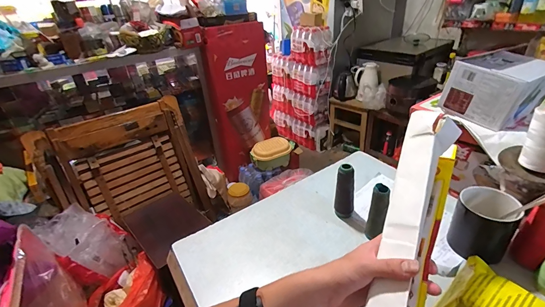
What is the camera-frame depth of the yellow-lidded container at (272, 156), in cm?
158.9
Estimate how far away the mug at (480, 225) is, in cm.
45.4
